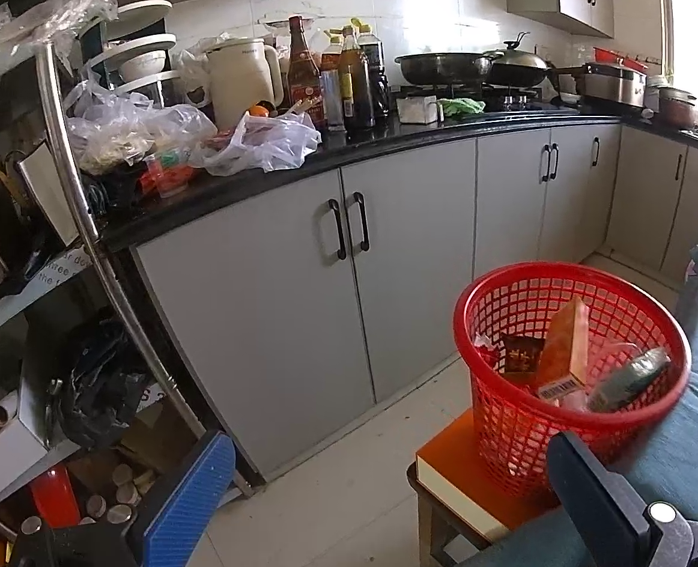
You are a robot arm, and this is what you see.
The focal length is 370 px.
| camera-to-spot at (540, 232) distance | 1.183 m |
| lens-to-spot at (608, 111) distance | 1.316 m |
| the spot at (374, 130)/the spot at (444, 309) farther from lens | the spot at (444, 309) |
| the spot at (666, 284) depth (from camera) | 1.337 m |
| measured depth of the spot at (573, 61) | 1.725 m |
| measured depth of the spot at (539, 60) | 1.110 m |
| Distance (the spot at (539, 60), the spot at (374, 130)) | 0.934 m |
